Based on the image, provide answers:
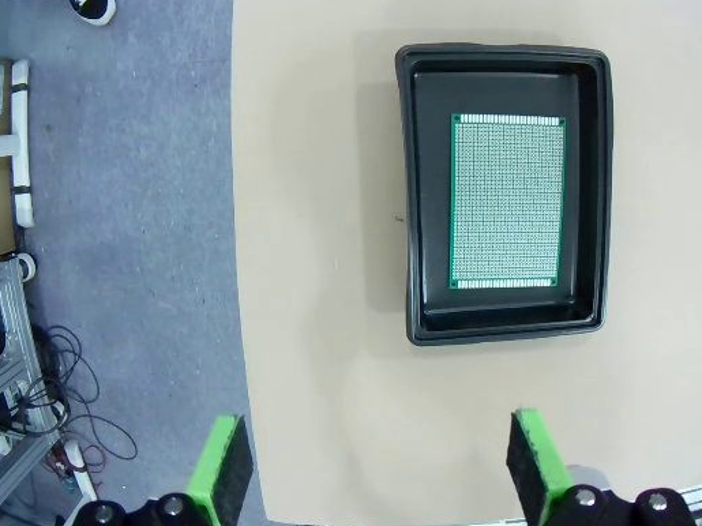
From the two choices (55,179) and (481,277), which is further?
(55,179)

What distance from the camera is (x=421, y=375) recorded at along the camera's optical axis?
35.7 cm

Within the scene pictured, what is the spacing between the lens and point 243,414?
1.39 metres

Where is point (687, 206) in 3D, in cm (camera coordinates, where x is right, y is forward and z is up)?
(25.9, 31.5, 4.5)

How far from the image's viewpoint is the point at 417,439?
0.37m

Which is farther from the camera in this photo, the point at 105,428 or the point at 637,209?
the point at 105,428

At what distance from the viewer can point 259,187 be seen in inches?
12.80

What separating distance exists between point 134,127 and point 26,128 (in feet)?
1.22

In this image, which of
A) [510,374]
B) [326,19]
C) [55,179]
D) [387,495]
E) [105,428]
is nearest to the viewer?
[326,19]

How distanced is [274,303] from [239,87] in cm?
15.1

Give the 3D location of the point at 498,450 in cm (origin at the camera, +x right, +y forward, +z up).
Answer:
(12.0, 37.2, -15.5)

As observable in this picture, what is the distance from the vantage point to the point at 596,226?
0.30 m

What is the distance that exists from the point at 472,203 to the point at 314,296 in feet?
0.41

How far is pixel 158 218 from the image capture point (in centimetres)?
124.7

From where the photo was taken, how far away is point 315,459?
1.248 feet

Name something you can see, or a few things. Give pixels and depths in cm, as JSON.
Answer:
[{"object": "black ESD tray", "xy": [415, 198], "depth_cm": 29.0}, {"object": "green BCB", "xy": [507, 202], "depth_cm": 32.0}]

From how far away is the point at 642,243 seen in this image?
1.064 feet

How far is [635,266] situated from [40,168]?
57.70 inches
